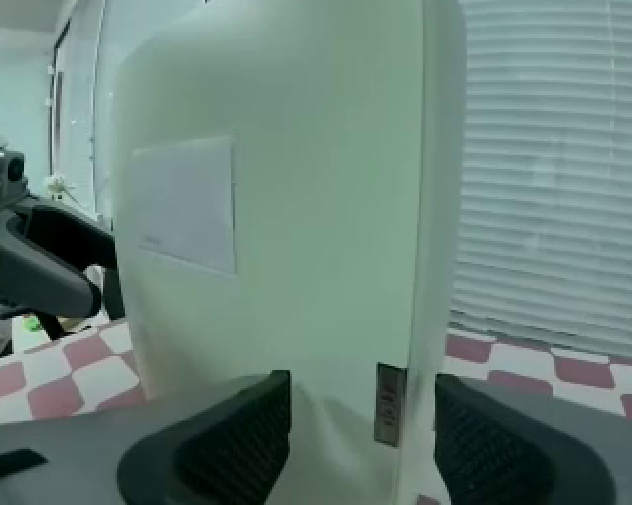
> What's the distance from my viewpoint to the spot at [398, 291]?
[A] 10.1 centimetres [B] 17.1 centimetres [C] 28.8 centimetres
A
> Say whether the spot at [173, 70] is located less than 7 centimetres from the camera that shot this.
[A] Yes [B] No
B
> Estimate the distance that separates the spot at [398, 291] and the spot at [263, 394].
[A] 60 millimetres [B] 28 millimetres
A
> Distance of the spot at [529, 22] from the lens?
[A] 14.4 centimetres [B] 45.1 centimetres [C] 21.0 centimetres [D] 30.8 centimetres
D
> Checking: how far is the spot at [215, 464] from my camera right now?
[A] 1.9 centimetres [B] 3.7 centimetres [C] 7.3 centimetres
C
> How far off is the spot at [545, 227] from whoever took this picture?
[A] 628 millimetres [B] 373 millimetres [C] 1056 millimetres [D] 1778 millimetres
B
